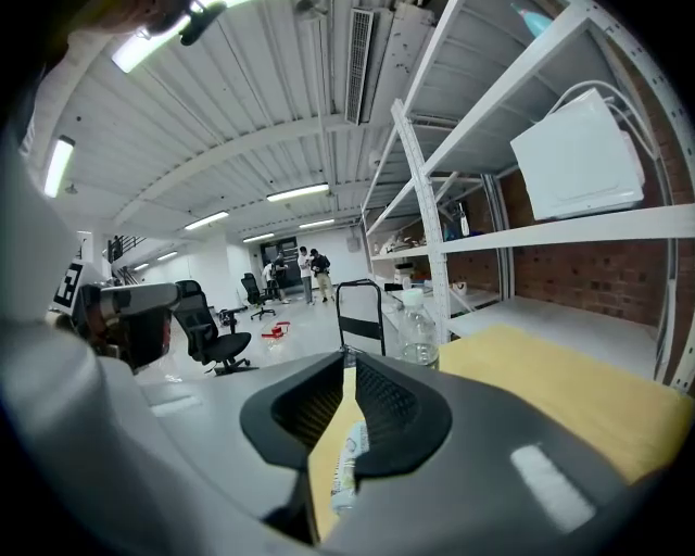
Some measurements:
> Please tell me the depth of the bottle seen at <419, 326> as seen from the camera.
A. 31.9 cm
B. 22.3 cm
B
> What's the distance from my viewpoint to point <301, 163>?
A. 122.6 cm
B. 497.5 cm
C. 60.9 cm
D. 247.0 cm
D
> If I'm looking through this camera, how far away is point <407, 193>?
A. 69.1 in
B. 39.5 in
B
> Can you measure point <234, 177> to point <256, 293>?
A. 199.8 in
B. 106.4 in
B
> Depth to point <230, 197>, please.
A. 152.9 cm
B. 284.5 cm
B
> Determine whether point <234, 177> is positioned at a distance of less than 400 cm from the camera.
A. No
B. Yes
B
